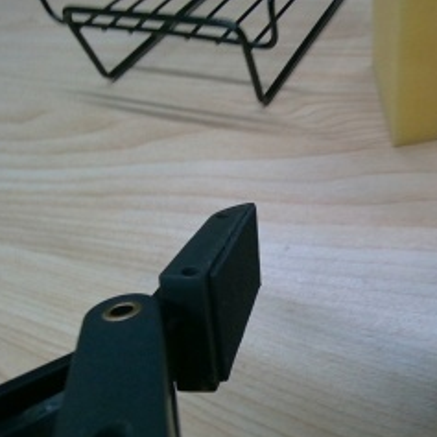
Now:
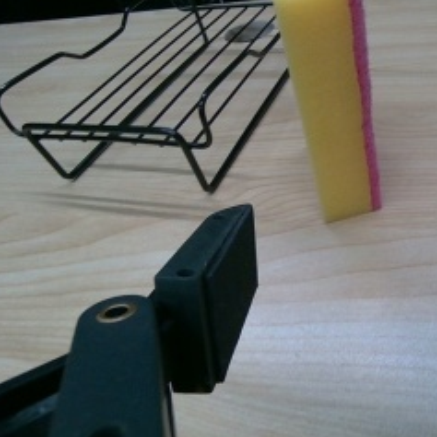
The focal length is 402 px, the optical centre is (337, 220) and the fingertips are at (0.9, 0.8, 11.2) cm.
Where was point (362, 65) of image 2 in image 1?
out of view
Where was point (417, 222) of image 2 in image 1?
out of view
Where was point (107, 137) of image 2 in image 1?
[158, 29]
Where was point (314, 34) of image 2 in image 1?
out of view
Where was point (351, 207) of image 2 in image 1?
[424, 133]
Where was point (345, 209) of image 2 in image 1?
[420, 132]
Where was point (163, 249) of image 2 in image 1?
[212, 159]
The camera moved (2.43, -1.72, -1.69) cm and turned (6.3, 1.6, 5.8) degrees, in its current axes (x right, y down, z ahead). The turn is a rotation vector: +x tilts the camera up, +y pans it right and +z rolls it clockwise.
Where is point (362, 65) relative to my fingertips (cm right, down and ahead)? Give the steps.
Match in image 1: out of view, so can't triangulate
Depth by eye: about 14.6 cm
Right of the camera = (x - centre x) * depth / focal length = (362 - 337) * 14.6 / 402 = 0.9 cm
Down from the camera = (y - centre y) * depth / focal length = (65 - 220) * 14.6 / 402 = -5.6 cm
Offset = (right, down, depth) - fingertips = (0.9, -5.6, 14.6) - (0.9, 0.8, 11.2) = (0.0, -6.4, 3.4) cm
Between the fingers? no
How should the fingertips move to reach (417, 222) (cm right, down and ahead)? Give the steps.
Match in image 1: out of view, so can't triangulate
Depth by eye: about 19.5 cm
Right of the camera = (x - centre x) * depth / focal length = (417 - 337) * 19.5 / 402 = 3.9 cm
Down from the camera = (y - centre y) * depth / focal length = (222 - 220) * 19.5 / 402 = 0.1 cm
Offset = (right, down, depth) - fingertips = (3.9, 0.1, 19.5) - (0.9, 0.8, 11.2) = (3.0, -0.7, 8.3) cm
Between the fingers? no
